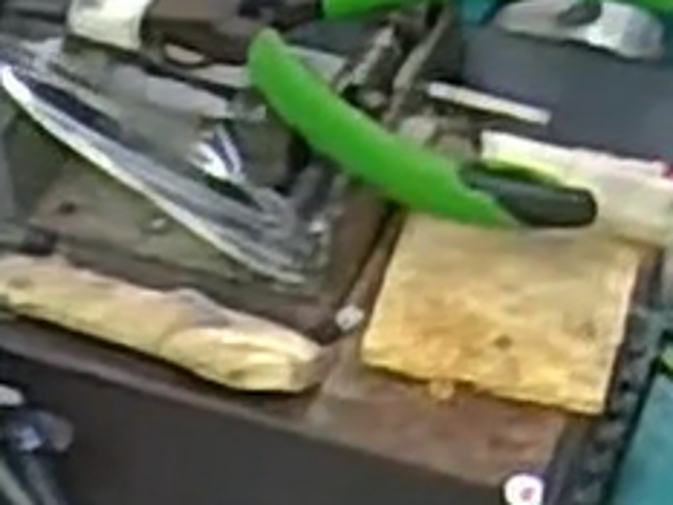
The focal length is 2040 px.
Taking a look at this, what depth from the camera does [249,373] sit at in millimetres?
339

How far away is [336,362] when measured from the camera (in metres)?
0.349

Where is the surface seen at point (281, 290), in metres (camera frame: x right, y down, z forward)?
(-0.010, 0.007, 0.358)

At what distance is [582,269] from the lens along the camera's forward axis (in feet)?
1.165

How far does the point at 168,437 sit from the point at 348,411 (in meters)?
0.047

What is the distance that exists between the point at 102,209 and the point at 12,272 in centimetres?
2.4

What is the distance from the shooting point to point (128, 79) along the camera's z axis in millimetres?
378

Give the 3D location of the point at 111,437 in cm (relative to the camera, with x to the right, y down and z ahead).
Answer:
(-4.2, 3.4, 37.8)

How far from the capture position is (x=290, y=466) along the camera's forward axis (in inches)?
14.56

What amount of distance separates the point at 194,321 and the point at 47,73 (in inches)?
2.22

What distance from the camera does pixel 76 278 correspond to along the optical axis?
35.5 centimetres

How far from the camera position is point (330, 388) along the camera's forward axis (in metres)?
0.346

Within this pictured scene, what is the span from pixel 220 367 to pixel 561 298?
6.0 centimetres

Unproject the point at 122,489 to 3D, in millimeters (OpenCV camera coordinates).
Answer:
(-40, 44, 380)

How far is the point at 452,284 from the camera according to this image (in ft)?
1.158

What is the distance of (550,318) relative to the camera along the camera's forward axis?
0.348m

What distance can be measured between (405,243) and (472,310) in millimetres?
19
